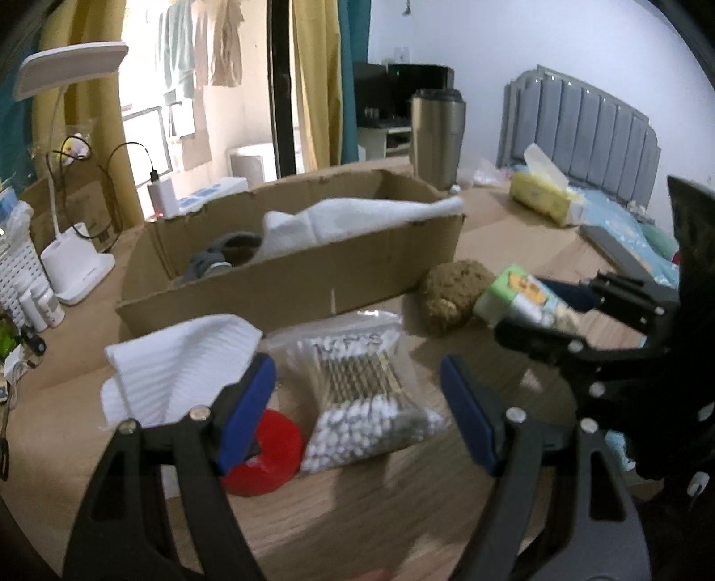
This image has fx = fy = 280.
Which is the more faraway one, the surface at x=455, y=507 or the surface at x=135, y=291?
The surface at x=135, y=291 is deeper.
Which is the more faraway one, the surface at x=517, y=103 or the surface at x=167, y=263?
The surface at x=517, y=103 is deeper.
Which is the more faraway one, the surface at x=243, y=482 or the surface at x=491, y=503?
The surface at x=243, y=482 is deeper.
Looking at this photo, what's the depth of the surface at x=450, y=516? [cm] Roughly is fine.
Depth: 10 cm.
